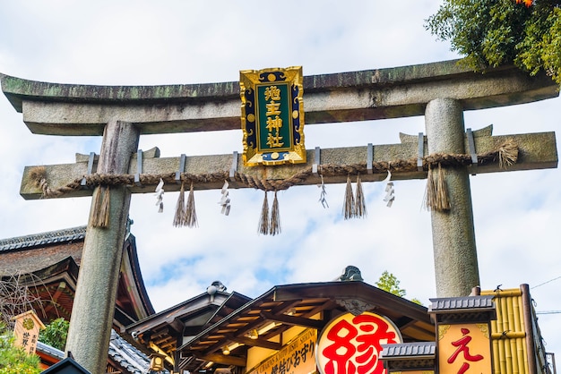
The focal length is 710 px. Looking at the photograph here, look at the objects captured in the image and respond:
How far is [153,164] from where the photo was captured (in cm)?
1202

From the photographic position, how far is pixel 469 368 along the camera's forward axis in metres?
6.41

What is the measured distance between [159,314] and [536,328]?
19.3ft

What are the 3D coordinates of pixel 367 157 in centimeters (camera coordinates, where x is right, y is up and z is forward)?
(139, 48, 1130)

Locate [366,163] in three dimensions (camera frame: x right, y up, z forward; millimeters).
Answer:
(1371, 377, 11227)

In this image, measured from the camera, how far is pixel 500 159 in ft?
35.1

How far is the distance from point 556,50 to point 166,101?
637 cm

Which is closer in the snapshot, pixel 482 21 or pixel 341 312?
pixel 341 312

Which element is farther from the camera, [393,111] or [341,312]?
[393,111]

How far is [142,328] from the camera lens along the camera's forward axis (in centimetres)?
1119

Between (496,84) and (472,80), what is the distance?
0.39 m

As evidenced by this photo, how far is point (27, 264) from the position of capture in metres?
18.0

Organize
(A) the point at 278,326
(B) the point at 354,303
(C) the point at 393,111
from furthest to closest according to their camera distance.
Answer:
(C) the point at 393,111, (A) the point at 278,326, (B) the point at 354,303

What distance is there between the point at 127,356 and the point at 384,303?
1013 centimetres

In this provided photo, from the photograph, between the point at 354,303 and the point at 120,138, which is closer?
the point at 354,303

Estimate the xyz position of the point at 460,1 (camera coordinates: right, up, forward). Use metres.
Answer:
(2.81, 2.91, 11.09)

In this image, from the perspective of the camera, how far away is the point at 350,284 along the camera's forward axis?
816 centimetres

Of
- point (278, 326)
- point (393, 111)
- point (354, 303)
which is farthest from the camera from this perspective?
point (393, 111)

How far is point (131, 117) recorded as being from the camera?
12383mm

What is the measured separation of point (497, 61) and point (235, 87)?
4.32 metres

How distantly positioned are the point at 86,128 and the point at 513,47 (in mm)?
7320

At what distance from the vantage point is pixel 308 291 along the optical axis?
325 inches

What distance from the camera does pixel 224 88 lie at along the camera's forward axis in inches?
481
